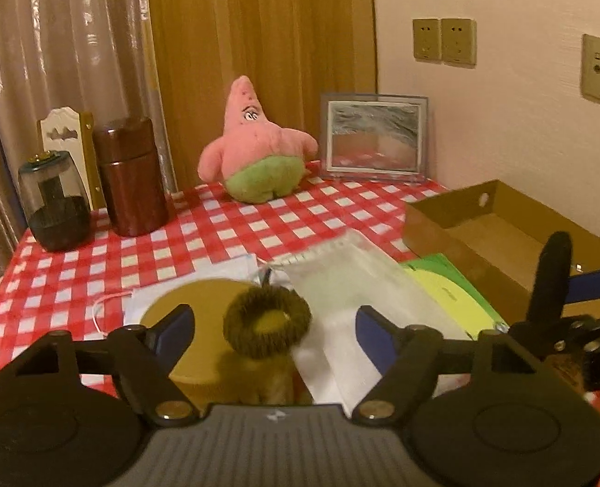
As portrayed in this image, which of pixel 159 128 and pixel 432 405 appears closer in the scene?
pixel 432 405

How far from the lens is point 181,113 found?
626 mm

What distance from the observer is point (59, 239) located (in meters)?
0.489

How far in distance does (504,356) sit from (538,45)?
0.517 meters

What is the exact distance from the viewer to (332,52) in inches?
27.04

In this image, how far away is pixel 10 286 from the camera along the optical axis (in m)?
0.410

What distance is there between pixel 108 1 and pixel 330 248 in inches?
57.02

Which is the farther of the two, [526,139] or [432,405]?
[526,139]

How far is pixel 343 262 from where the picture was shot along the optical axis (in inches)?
10.00

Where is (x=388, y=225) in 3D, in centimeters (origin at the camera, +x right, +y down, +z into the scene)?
(14.2, -2.8, 53.7)

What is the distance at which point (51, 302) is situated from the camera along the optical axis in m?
0.390

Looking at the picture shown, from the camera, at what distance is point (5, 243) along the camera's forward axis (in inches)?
49.41

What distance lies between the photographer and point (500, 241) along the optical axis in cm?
46.9

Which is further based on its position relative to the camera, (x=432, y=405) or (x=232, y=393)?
(x=232, y=393)

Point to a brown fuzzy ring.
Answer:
(267,324)

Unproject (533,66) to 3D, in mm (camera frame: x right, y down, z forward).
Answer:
(359, -259, 382)

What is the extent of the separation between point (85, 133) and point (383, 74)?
2.901 ft

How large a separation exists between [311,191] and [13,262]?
1.935 ft
